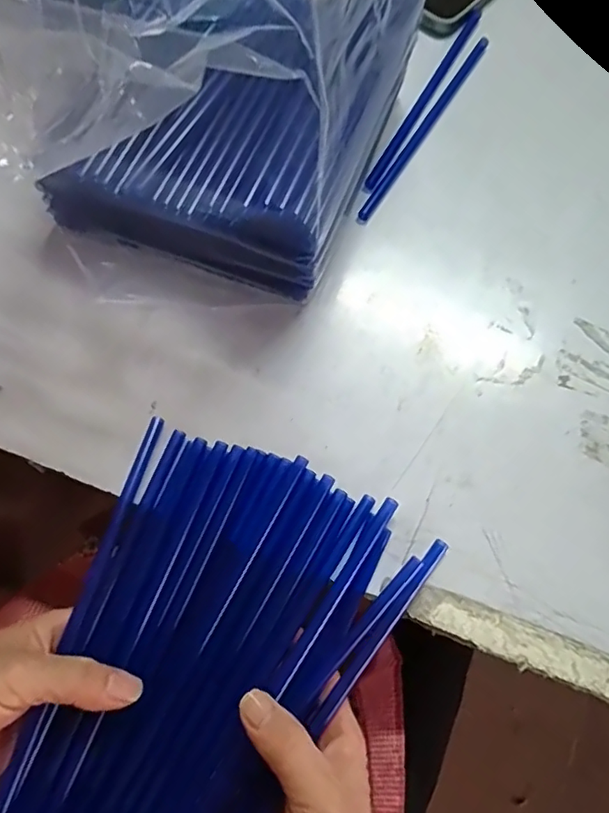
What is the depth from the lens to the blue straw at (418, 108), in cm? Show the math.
Edges: (476, 9), (368, 193)
Physical size across the line of sight ≈ 17.8 cm
Size in pixels = √((476 − 368)² + (193 − 9)²) = 213 px
Focal length ≈ 550 px
Distance from the camera = focal length × physical size / size in pixels = 550 × 17.8 / 213 = 46.0 cm
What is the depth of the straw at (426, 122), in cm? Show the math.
Edges: (486, 38), (357, 223)
Physical size across the line of sight ≈ 18.4 cm
Size in pixels = √((486 − 357)² + (223 − 38)²) = 226 px
Distance from the camera = focal length × physical size / size in pixels = 550 × 18.4 / 226 = 44.8 cm
